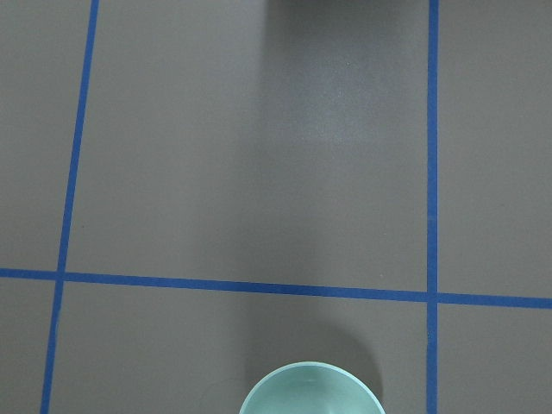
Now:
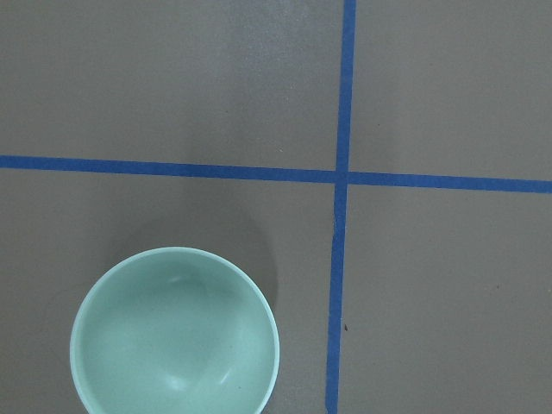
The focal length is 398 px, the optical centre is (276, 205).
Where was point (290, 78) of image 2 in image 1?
[386, 218]
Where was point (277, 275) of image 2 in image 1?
[381, 378]
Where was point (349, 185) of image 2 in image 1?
[439, 304]
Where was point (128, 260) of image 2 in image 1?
[275, 371]
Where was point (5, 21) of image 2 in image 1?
[173, 180]
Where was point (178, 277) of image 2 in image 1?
[304, 379]
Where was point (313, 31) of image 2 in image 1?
[403, 180]
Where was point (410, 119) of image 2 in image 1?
[488, 249]
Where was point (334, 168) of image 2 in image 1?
[425, 290]
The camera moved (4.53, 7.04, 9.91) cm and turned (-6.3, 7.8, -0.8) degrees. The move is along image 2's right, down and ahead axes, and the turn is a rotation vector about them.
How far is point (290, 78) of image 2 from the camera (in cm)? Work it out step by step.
Same point in image 1: (386, 218)
Lens distortion: small
Corrected for the turn = (386, 218) rotated by (6.3, -7.8, 0.8) degrees = (330, 175)
Parallax in y = 175 - 78 = 97 px
Pixels from centre = 175 - 205 = -30 px
Depth = (focal length * move down - pixels from centre * move ahead) / parallax = (398 * 7.04 - (-30) * 9.91) / 97 = (2801.92 - (-297.3)) / 97 = 3099.22 / 97 = 32.0 cm
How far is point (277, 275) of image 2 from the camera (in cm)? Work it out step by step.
Same point in image 1: (381, 378)
Lens distortion: small
Corrected for the turn = (381, 378) rotated by (6.3, -7.8, 0.8) degrees = (320, 326)
Parallax in y = 326 - 275 = 51 px
Pixels from centre = 326 - 205 = 121 px
Depth = (focal length * move down - pixels from centre * move ahead) / parallax = (398 * 7.04 - 121 * 9.91) / 51 = (2801.92 - 1199.11) / 51 = 1602.81 / 51 = 31.4 cm
